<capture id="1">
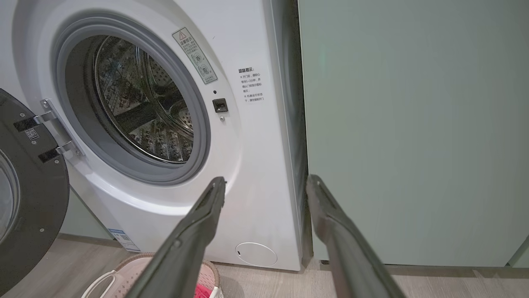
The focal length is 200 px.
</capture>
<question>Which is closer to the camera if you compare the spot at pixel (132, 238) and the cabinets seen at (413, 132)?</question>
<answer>the cabinets seen at (413, 132)</answer>
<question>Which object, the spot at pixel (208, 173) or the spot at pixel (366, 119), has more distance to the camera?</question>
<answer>the spot at pixel (208, 173)</answer>
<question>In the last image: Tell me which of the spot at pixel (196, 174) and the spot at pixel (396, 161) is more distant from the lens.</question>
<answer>the spot at pixel (196, 174)</answer>
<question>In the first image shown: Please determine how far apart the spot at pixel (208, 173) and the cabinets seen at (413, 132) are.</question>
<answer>373 mm</answer>
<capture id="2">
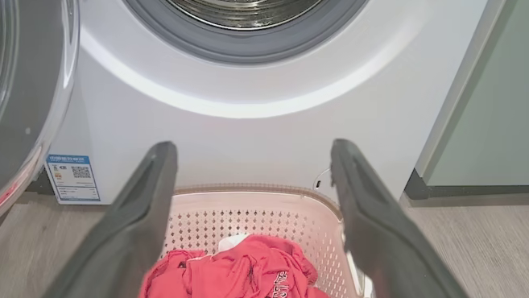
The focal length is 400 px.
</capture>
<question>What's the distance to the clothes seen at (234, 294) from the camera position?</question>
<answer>545 mm</answer>
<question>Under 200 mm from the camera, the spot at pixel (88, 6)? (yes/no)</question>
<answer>no</answer>
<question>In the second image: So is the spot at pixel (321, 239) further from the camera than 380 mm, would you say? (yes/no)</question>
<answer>yes</answer>
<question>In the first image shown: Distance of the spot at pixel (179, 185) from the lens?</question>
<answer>476 mm</answer>
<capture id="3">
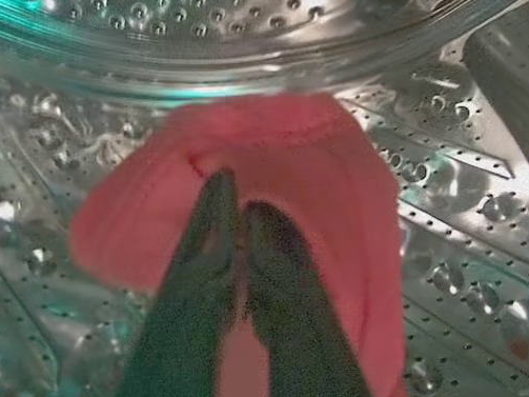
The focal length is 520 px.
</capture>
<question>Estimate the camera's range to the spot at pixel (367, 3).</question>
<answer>320 mm</answer>
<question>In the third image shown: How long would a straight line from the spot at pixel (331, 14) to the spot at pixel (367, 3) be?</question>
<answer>24 mm</answer>
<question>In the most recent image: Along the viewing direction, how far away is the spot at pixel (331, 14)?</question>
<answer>324 mm</answer>
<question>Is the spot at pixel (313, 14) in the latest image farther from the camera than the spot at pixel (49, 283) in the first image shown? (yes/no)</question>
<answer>no</answer>
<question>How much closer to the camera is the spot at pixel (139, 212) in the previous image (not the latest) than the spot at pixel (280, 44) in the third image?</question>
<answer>251 mm</answer>
